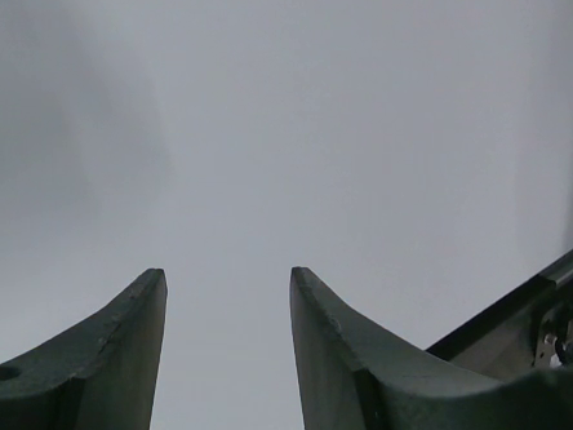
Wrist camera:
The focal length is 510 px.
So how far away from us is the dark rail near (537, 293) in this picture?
17.4 inches.
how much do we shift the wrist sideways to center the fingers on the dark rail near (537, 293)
Right by 10.7 inches.
